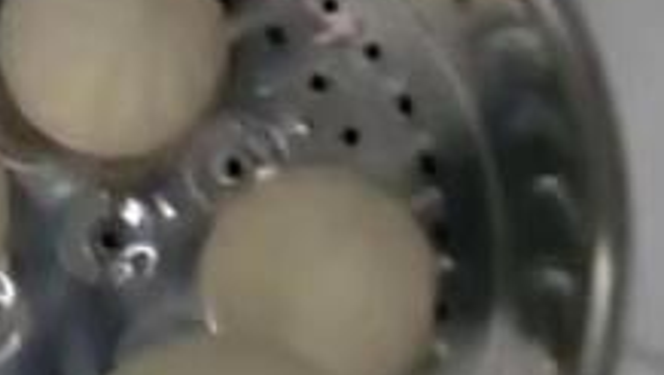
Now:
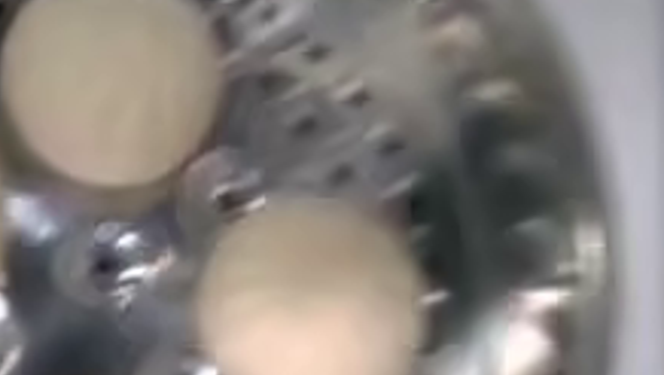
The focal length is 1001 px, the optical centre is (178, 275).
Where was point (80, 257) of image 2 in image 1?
[83, 234]
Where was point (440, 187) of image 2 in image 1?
[456, 144]
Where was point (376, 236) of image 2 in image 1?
[382, 206]
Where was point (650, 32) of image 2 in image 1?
out of view
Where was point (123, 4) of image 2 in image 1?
out of view
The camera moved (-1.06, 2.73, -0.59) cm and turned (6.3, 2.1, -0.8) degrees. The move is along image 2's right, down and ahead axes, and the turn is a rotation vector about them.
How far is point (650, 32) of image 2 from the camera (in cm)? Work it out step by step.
Same point in image 1: out of view, so can't triangulate
Estimated depth ≈ 60.0 cm
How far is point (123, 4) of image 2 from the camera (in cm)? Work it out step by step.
Same point in image 1: out of view, so can't triangulate
Estimated depth ≈ 32.6 cm
